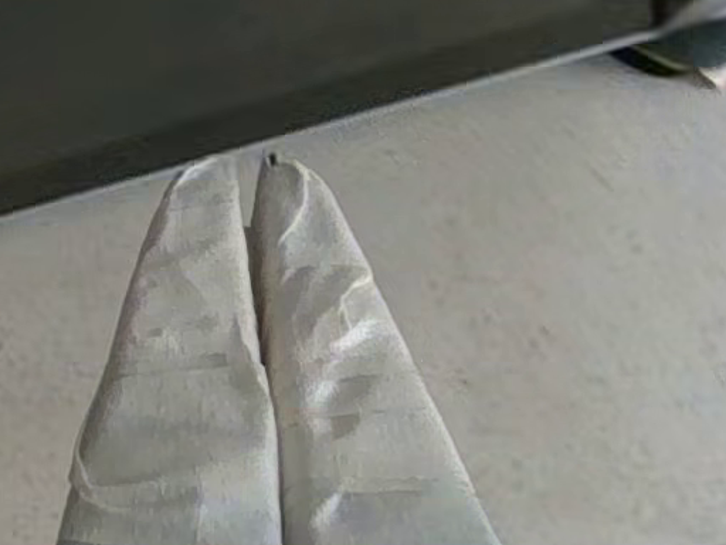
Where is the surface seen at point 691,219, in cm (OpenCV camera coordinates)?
(14.6, -2.5, 46.2)

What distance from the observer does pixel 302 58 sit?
0.38 m

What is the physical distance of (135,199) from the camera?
0.45 m

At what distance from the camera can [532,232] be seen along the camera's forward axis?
0.46 m

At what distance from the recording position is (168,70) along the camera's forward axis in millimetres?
354

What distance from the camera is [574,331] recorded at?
0.45 meters

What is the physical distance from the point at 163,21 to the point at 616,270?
9.53 inches

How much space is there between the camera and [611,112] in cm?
47.6

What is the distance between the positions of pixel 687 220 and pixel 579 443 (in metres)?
0.12

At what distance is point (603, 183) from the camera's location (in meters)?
0.47

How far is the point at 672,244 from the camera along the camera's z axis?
45.8 centimetres

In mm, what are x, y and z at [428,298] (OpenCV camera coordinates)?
(28, 12, 448)

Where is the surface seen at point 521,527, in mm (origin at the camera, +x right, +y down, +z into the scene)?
(64, 109, 421)

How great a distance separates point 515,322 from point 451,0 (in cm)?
15.1

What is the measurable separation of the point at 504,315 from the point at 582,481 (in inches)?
3.08

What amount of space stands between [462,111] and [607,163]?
0.233 ft

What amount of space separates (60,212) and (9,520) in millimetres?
155

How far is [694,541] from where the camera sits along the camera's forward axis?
424mm
